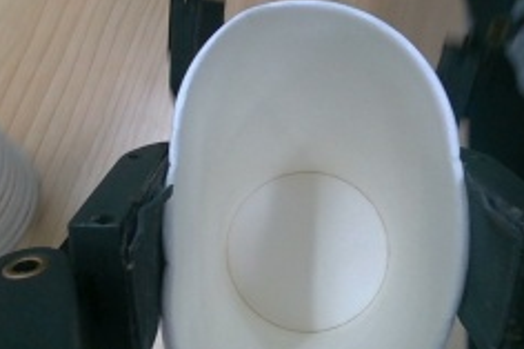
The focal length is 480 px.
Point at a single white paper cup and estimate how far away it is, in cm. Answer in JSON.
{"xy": [314, 221], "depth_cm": 13.9}
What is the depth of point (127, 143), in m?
0.23
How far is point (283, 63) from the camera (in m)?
0.10
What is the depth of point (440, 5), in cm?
26.4
